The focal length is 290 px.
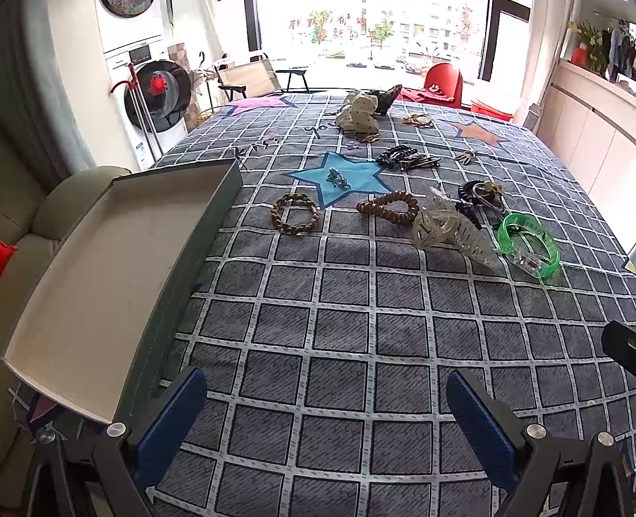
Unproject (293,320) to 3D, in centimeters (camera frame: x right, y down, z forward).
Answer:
(-1.8, 4.4, 20.3)

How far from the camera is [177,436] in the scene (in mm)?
73

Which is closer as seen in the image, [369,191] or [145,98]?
[369,191]

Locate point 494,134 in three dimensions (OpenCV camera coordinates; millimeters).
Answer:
(359, -268, 472)

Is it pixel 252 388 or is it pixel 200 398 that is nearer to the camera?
pixel 200 398

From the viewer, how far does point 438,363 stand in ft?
0.568

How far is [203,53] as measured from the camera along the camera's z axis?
1.548m

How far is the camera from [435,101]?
1455 mm

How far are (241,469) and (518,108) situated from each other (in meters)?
2.334

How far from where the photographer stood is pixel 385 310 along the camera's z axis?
20.5 cm

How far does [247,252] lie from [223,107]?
21.07 inches

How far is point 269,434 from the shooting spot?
147mm

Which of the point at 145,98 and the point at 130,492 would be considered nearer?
the point at 130,492

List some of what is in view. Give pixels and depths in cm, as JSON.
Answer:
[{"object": "open box", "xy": [104, 290], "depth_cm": 22.7}]

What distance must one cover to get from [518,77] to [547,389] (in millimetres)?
2316

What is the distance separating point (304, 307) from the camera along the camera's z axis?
0.210m

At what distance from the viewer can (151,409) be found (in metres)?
0.071

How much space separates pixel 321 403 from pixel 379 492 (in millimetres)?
67
